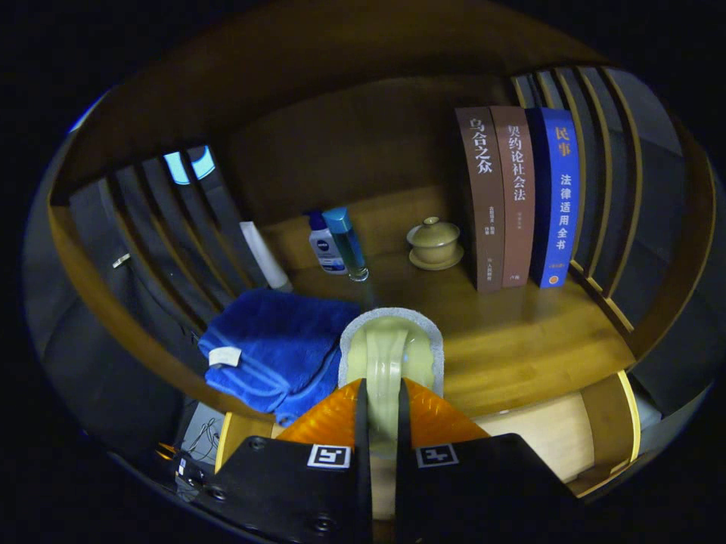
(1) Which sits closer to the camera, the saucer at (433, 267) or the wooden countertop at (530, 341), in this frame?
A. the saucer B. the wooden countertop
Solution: B
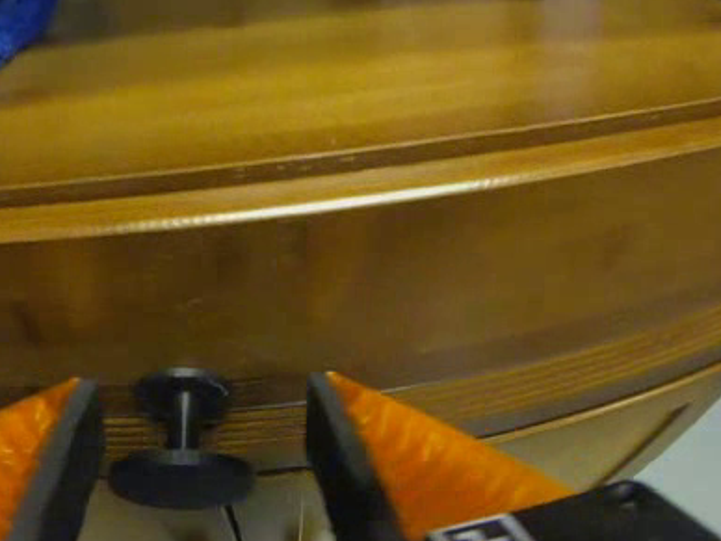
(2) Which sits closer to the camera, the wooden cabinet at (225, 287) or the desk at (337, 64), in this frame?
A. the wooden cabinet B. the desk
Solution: A
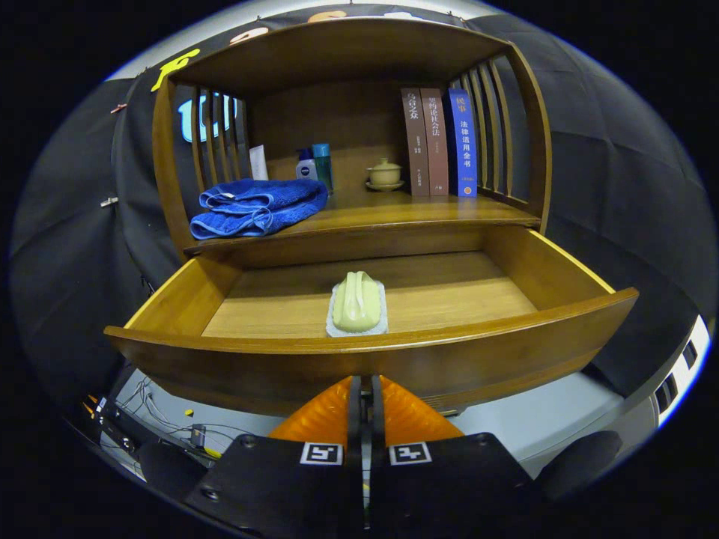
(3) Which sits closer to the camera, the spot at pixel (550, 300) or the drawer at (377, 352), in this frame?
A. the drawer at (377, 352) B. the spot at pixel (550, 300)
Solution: A
